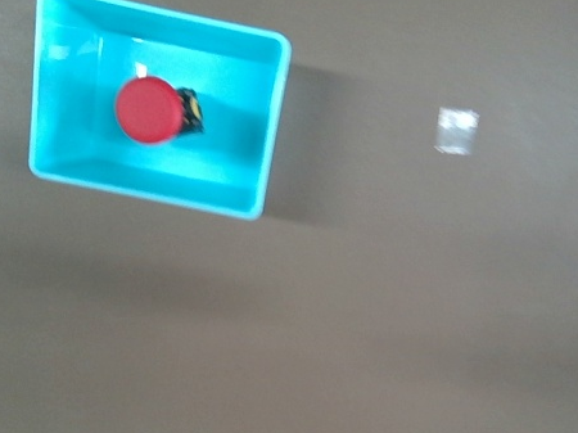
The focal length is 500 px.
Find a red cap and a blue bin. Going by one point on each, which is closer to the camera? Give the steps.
Red cap: pixel (148, 103), depth ≈ 28.4 cm
Blue bin: pixel (99, 41), depth ≈ 34.5 cm
Comparison: 28.4 < 34.5
Closer: red cap
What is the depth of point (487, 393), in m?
0.425
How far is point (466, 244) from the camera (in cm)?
38.9
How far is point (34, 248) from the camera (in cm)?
38.9
